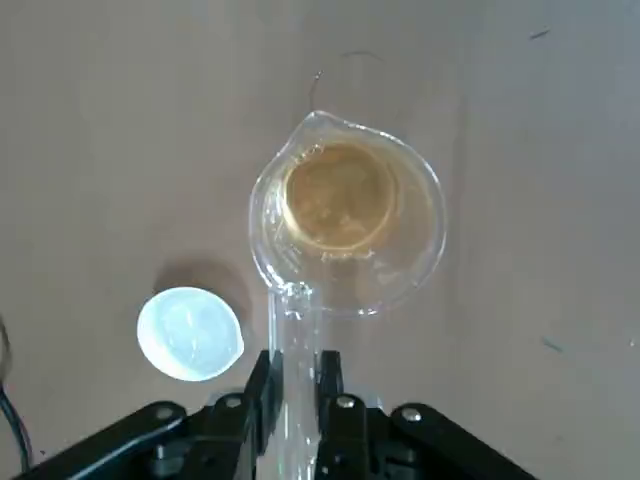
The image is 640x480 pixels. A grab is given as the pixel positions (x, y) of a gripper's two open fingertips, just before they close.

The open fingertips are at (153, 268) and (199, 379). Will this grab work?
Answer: Yes

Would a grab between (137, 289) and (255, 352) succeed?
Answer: Yes

